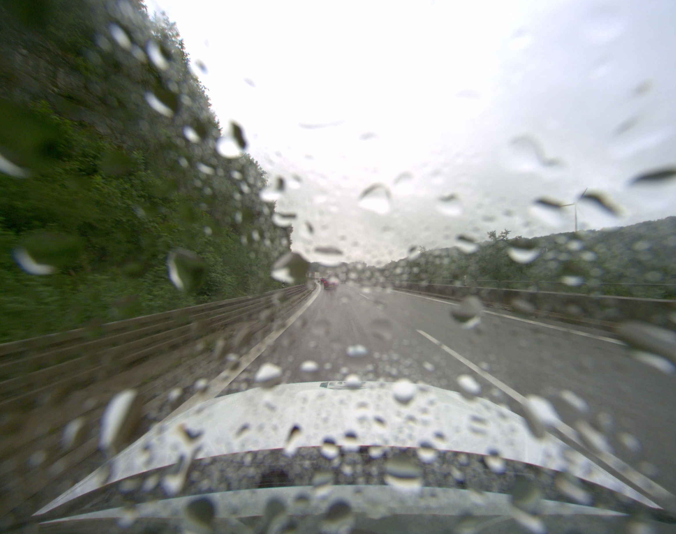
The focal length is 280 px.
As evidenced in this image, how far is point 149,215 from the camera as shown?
366 inches

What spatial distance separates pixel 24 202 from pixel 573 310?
46.6ft

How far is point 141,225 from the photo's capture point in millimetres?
7835

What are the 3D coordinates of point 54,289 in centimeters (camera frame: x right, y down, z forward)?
(-415, 33, 411)

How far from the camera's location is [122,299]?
16.0 ft

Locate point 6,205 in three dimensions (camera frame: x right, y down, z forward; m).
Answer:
(-5.20, -0.95, 4.45)

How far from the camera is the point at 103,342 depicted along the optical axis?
3.79 metres

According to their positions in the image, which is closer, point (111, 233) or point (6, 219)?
point (6, 219)

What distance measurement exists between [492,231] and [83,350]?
3544cm

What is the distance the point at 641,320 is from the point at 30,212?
13.9 metres

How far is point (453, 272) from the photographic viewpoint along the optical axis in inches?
1458

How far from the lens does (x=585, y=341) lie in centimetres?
633

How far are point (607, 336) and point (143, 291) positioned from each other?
1094 cm

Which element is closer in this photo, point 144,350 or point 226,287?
point 144,350

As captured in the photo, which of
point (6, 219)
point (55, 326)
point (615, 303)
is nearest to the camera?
point (55, 326)

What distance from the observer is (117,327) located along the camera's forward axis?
13.3 feet

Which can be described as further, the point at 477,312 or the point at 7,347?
the point at 477,312

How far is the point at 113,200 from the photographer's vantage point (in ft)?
24.5

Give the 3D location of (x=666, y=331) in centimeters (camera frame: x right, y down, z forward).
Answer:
(738, 144, 623)

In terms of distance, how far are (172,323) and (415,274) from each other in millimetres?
41825

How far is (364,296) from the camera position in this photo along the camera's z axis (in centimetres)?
2232

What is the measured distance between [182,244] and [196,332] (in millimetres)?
3512

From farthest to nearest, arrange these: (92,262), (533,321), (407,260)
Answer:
(407,260), (533,321), (92,262)
